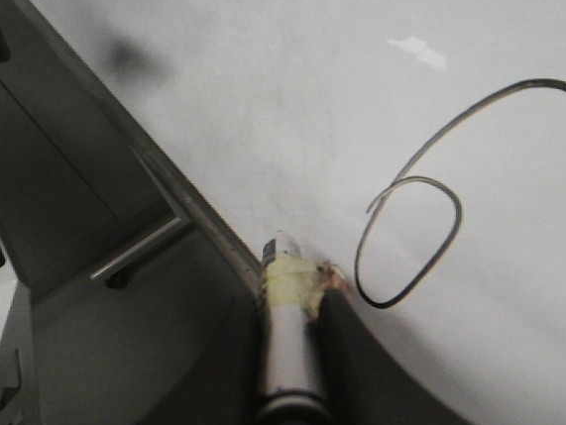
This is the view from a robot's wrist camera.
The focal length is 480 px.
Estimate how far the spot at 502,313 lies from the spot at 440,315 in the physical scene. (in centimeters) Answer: 2.7 centimeters
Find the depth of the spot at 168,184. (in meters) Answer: 0.370 meters
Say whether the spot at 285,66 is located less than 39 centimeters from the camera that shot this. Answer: Yes
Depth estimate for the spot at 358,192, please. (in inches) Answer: 9.5 inches
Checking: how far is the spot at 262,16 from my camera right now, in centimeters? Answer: 28.5 centimeters
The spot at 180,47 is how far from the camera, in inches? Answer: 13.9 inches
